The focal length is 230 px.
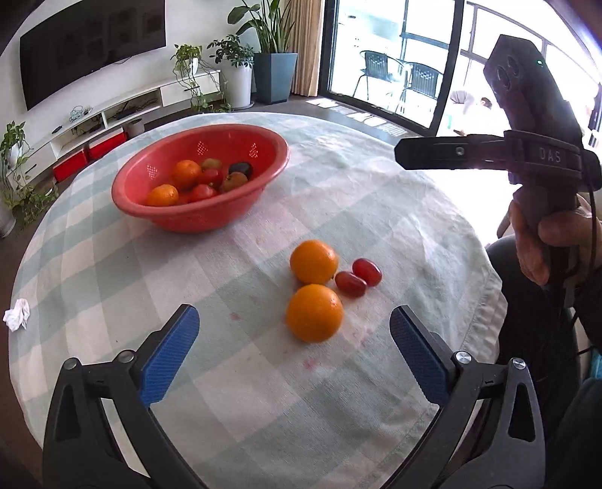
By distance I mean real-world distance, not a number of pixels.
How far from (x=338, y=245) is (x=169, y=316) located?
0.16 meters

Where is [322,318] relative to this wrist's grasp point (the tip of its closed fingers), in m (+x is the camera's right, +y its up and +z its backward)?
(0.019, -0.014, -0.009)

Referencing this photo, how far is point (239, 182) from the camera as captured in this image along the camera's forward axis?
0.802ft

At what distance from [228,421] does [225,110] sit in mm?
2102

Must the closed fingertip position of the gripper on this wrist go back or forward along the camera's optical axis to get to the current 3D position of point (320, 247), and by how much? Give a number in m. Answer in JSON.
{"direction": "forward", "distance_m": 0.047}

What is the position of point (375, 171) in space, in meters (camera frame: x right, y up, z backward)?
(0.120, 0.101, -0.314)

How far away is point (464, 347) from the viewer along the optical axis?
143 millimetres

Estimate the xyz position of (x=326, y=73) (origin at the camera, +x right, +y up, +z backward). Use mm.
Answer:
(378, 1927, -2157)

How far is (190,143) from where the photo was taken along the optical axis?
278 millimetres

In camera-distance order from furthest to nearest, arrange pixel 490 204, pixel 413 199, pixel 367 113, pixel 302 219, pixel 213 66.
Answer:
pixel 367 113 → pixel 213 66 → pixel 490 204 → pixel 413 199 → pixel 302 219

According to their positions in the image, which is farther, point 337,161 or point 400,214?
point 337,161

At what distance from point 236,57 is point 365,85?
1450mm

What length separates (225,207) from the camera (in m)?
0.18

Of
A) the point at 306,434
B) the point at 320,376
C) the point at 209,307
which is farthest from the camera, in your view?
the point at 209,307

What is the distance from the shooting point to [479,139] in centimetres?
8.8

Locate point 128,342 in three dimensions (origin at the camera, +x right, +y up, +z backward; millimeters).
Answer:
(-132, -82, -138)

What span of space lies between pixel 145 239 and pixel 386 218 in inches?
10.52

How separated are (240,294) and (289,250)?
2.42 inches

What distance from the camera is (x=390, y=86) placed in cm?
191.0

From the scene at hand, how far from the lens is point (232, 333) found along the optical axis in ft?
0.52

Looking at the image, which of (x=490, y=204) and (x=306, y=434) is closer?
(x=306, y=434)

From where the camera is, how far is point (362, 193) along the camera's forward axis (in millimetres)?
277

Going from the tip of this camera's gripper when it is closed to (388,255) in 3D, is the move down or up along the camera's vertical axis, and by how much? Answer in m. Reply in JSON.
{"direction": "up", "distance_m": 0.021}

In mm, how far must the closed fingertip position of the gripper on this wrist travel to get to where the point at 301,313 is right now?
15

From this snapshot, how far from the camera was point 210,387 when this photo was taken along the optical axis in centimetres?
12.8

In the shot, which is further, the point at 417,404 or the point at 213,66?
the point at 213,66

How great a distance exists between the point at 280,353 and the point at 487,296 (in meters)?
0.21
